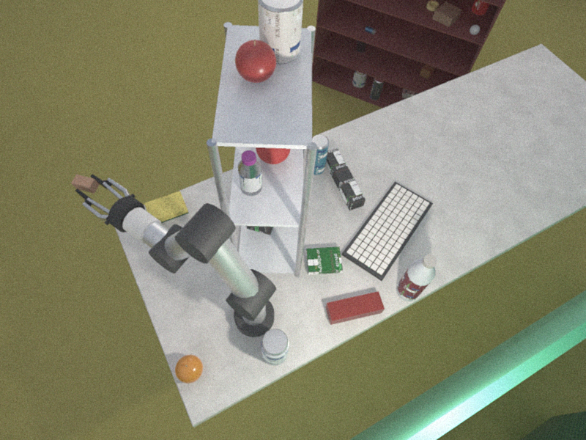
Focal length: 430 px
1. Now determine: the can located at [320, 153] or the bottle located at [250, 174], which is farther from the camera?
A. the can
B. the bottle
A. the can
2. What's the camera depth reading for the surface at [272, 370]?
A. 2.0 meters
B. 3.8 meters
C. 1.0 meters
C. 1.0 meters
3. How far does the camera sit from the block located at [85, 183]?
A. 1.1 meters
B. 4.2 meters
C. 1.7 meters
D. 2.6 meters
A. 1.1 meters
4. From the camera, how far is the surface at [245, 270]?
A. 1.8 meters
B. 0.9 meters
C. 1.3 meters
B. 0.9 meters
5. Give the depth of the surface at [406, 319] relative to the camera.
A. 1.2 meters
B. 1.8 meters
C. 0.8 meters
B. 1.8 meters
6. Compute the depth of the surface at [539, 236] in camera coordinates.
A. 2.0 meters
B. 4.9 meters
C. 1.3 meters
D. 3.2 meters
A. 2.0 meters
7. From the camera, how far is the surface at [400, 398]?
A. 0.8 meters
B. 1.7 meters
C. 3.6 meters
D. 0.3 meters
B. 1.7 meters
